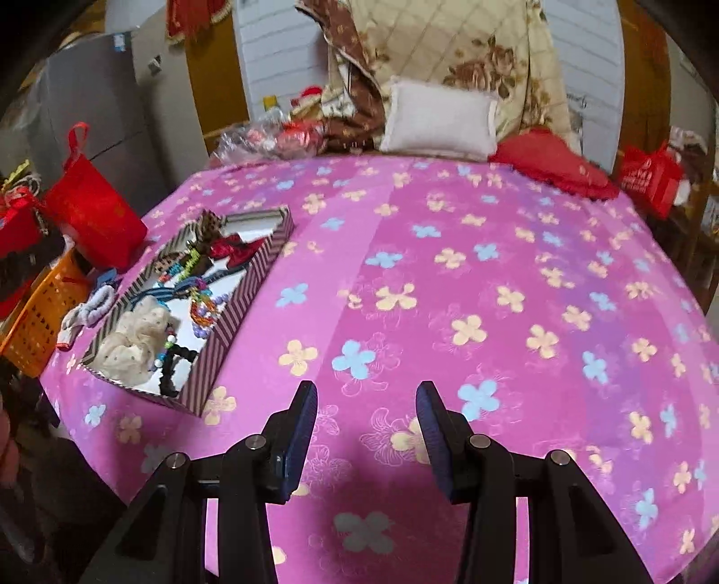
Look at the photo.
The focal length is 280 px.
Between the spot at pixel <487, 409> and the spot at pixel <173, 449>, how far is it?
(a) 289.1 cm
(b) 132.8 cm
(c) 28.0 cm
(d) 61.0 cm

c

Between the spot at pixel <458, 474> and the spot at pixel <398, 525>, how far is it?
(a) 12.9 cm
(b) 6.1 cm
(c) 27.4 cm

a

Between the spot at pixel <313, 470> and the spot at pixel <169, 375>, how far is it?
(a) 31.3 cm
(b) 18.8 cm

b

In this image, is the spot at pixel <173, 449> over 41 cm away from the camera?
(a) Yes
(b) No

b

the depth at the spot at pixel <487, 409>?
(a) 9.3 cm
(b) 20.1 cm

b

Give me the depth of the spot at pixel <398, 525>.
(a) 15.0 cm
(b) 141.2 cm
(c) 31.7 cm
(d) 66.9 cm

a

